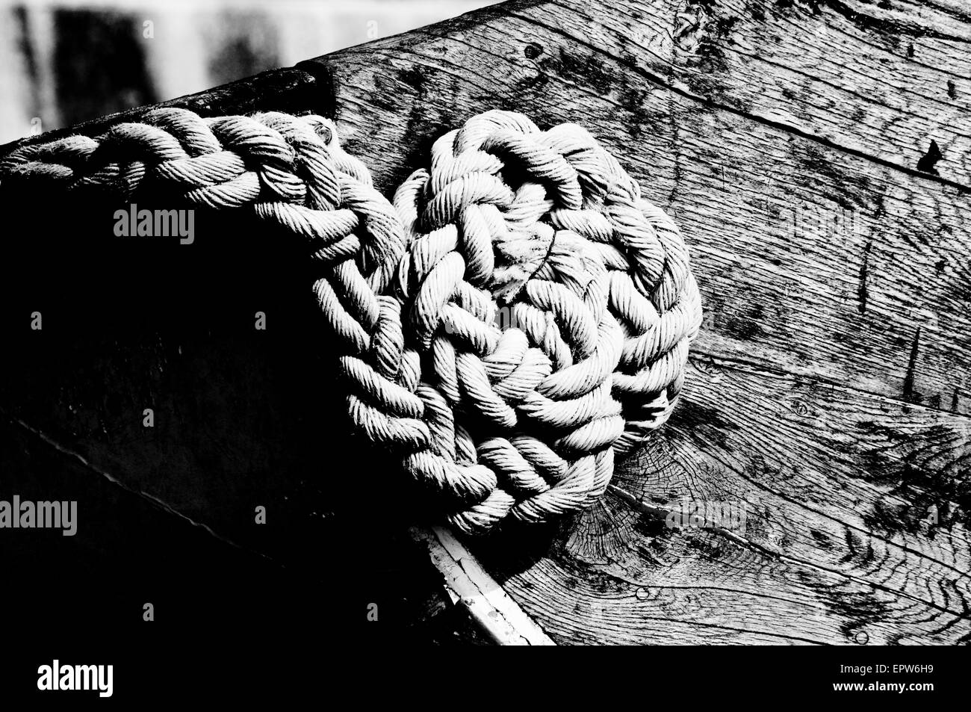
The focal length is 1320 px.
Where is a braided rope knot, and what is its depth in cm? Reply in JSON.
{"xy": [525, 323], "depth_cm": 104.4}
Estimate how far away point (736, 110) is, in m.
1.172
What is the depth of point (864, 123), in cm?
119.0
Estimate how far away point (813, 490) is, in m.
1.182
